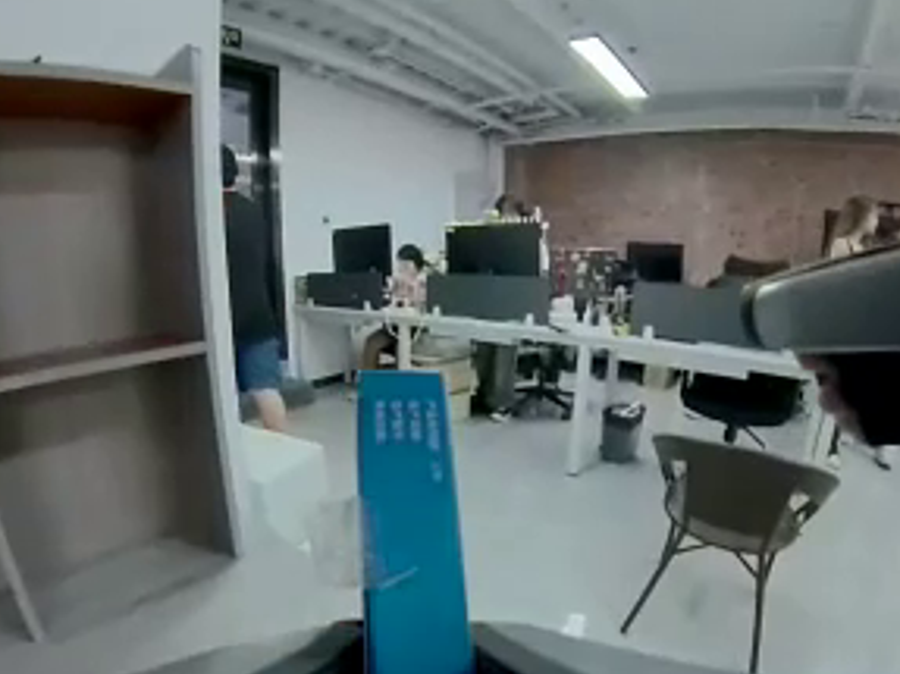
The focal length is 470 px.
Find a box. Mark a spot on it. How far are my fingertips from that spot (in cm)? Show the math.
Where the fingertips would meet: at (431, 612), depth ≈ 11.0 cm
Box: at (412, 590), depth ≈ 9.4 cm
Ahead = object depth - fingertip depth = 9.4 - 11.0 = -1.6 cm
Right of the fingertips ≈ -0.5 cm
Down from the fingertips ≈ -1.3 cm
Straight-line distance = √(ahead² + right² + down²) = √((-1.6)² + (-0.5)² + (-1.3)²) = 2.1 cm
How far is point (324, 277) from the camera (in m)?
3.838
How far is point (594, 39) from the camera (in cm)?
266.3
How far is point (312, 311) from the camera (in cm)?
405.8
